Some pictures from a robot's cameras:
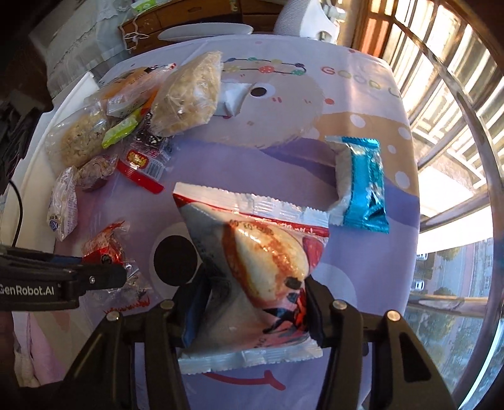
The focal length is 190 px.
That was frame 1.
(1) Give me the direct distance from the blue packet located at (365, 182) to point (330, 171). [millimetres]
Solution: About 35 mm.
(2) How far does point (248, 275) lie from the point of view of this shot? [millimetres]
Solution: About 71 mm.
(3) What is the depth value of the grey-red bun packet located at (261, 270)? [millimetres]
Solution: About 70 mm.
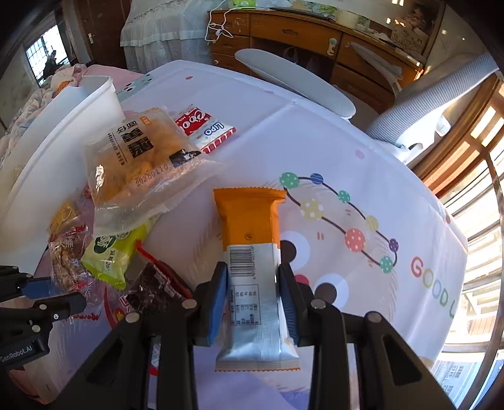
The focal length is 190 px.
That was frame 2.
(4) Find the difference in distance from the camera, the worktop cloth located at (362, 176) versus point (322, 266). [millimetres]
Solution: About 35 mm.
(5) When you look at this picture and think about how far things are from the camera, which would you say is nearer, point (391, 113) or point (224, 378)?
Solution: Point (224, 378).
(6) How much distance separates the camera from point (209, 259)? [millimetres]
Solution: About 136 mm.
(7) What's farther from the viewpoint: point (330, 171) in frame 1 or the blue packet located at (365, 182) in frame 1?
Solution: Point (330, 171) in frame 1.
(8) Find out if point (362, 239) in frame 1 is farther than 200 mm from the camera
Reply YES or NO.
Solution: NO.
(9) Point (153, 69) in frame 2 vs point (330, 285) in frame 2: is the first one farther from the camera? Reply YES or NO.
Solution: YES.
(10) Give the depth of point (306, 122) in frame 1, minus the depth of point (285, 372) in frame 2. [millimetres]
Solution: 59 mm.
